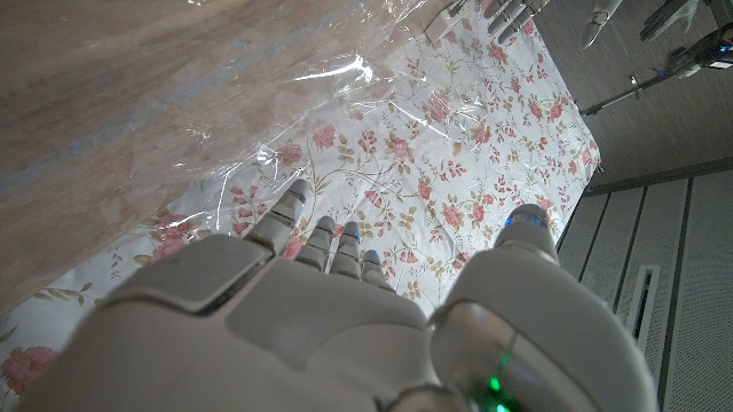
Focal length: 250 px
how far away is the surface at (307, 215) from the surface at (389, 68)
Approximately 0.454m.
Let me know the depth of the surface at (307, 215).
Approximately 0.577m.
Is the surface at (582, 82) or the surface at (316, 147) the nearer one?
The surface at (316, 147).
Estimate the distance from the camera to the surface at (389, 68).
Approximately 0.717m.
